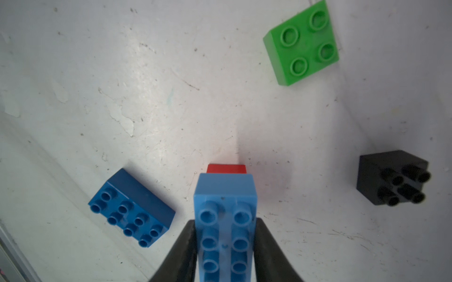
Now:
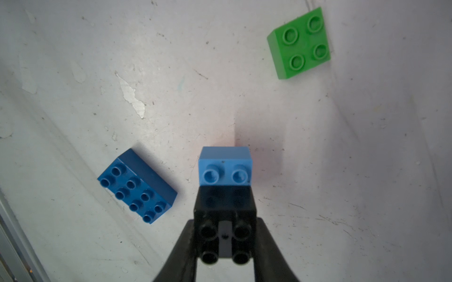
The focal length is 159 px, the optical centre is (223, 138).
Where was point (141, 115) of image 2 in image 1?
[130, 133]
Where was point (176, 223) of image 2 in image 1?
hidden
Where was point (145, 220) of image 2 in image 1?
[141, 245]
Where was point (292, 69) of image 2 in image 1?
[293, 75]
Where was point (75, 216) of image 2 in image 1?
[73, 238]
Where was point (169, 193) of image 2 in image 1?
[166, 213]
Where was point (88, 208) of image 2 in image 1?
[84, 230]
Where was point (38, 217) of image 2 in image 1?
[36, 240]
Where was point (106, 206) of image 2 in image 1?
[102, 228]
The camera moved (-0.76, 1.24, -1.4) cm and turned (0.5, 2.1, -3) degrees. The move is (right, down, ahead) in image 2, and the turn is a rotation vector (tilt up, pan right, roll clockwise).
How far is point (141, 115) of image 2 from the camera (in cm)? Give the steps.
Same point in image 1: (130, 133)
Lens distortion: small
Without the rotation = (130, 133) rotated by (-0.5, -2.1, 3) degrees = (122, 129)
Disparity in x = 122 − 141 = -19 px
Pixels from centre = 122 − 223 = -101 px
Depth = (focal length × move right − pixels from centre × move ahead) / disparity = (159 × (-0.76) − (-101) × (-1.4)) / (-19) = (-120.84 − 141.4) / (-19) = -262.24 / (-19) = 13.8 cm
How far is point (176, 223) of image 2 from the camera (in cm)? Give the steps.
Same point in image 1: hidden, so can't triangulate
Estimated depth ≈ 18.0 cm
